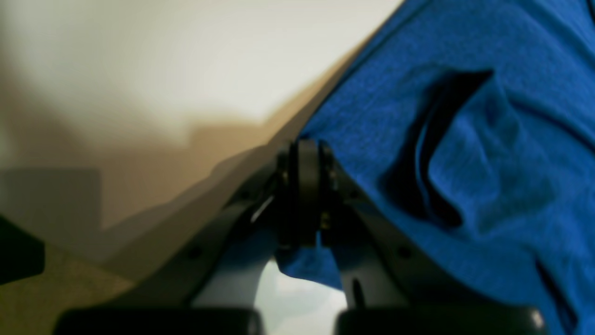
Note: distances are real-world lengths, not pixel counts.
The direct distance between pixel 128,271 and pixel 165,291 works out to 0.073 m.
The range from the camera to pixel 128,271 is 0.107 m.
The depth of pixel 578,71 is 0.178 m.
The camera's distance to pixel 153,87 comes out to 0.111 m.
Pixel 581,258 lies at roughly 0.179 m from the camera.
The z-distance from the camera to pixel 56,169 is 0.102 m.
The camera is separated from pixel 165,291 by 0.053 m.
